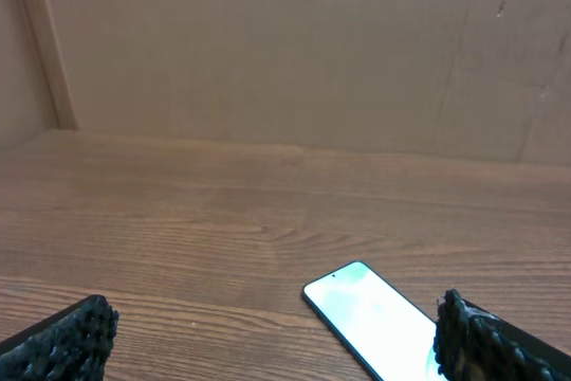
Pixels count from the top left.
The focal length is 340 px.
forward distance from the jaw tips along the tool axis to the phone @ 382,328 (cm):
13.1
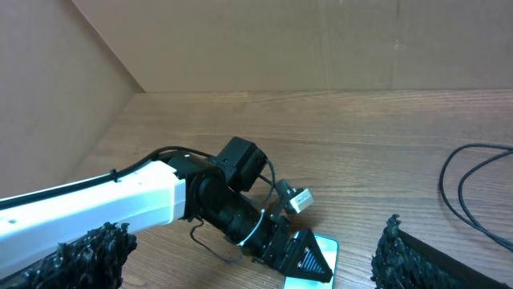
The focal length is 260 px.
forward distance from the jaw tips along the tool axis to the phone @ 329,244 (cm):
25.7
